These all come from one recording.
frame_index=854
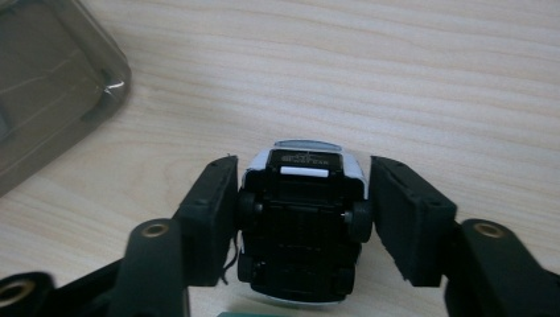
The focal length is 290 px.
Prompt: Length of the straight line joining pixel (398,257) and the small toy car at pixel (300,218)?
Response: 1.1 inches

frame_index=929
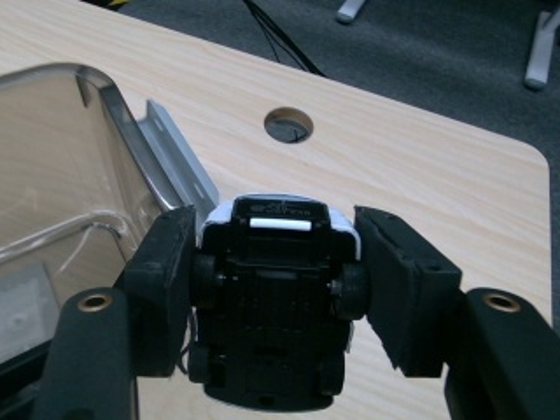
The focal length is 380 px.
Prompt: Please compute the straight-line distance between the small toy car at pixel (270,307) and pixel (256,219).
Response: 0.8 inches

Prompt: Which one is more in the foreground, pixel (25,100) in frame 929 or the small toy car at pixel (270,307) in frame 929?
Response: the small toy car at pixel (270,307) in frame 929

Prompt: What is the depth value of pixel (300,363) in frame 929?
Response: 3.5 inches

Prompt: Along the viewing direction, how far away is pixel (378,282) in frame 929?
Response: 3.2 inches

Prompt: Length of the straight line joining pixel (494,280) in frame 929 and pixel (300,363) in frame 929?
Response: 11.2 inches

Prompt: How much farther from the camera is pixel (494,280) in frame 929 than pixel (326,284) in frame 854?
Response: 9.0 inches

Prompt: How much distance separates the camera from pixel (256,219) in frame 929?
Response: 3.4 inches

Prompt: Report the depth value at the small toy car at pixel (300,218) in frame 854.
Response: 3.3 inches

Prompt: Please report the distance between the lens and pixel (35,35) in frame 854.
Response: 7.0 inches

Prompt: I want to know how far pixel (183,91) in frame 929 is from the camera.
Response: 15.3 inches

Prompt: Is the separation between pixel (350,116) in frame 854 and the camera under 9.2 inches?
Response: yep

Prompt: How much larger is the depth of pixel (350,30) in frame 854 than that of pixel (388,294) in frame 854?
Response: 1.5 inches

